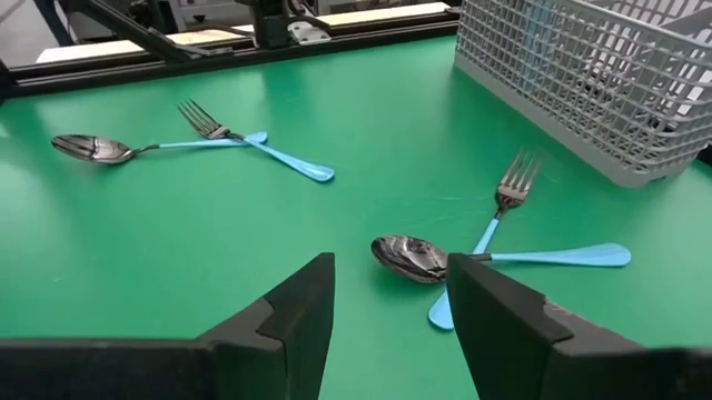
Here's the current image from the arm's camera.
Input: Tearing strips off a print of this image starting at its top, which of the light blue handle at pixel (609,255) or the fork at pixel (211,129) is torn away first?
Output: the fork
Input: If the photo were rotated 180 degrees, would the light blue handle at pixel (609,255) be to the left or right of the spoon at pixel (406,255)?
Output: left
Input: With two side-by-side cameras at this spot, which would have the bigger pixel offset between views: the fork at pixel (211,129) or the spoon at pixel (406,255)?
Output: the spoon
Input: A helper must lay a rope straight from the camera to one object. Which requires the shortest rope, the fork at pixel (211,129) or the spoon at pixel (406,255)?
Output: the spoon
Input: Would the left-right distance between the spoon at pixel (406,255) and the light blue handle at pixel (609,255) start shrinking if the spoon at pixel (406,255) rolled toward the right of the picture?
Output: yes
